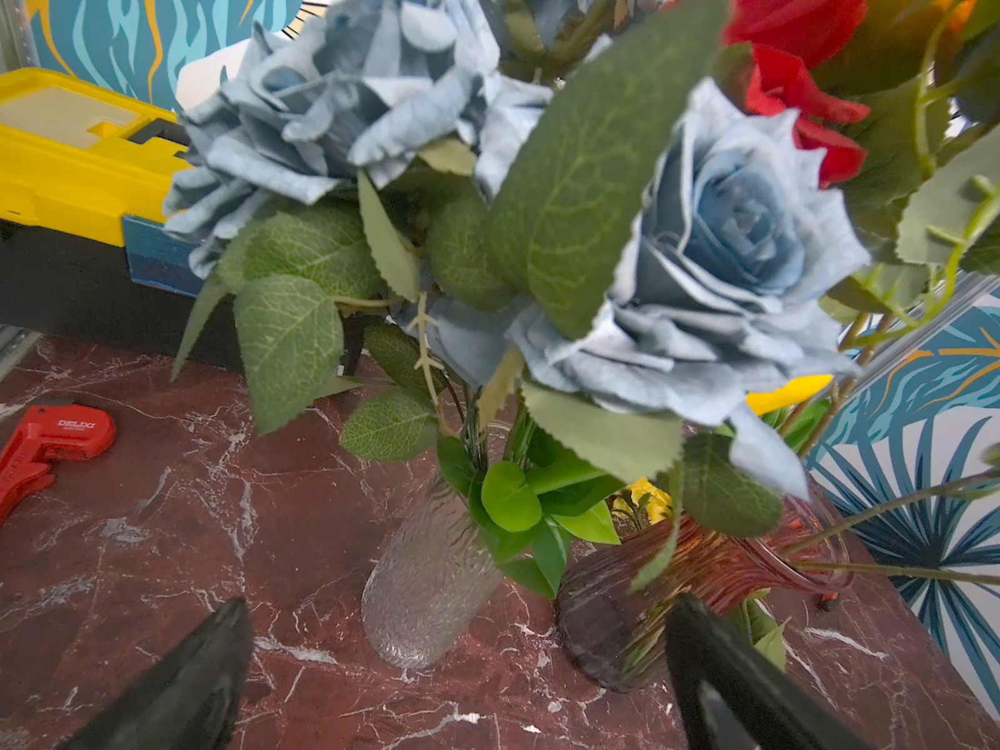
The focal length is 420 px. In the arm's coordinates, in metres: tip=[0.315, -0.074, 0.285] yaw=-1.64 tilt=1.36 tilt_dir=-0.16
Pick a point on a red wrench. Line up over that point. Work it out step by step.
Red wrench: pixel (29, 455)
Going straight down, the gripper lands at: (459, 611)
Gap right in the image ≈ -0.242 m
Gap up in the image ≈ 0.167 m
Image right, in the arm's axes = (cos(yaw), sin(yaw)) = (cos(-1.64), sin(-1.64)) = (-0.069, -0.998)
Image up, in the arm's axes = (-sin(yaw), cos(yaw)) = (0.998, -0.069)
Move = gap right × image right + gap up × image up = -0.242 × (-0.069, -0.998) + 0.167 × (0.998, -0.069) = (0.183, 0.230) m
Goal = tip + move = (0.315, -0.074) + (0.183, 0.230) = (0.498, 0.156) m
Length of the move = √(0.183² + 0.230²) = 0.294 m
Already lined up (within 0.02 m)? 0.294 ≥ 0.02, so no
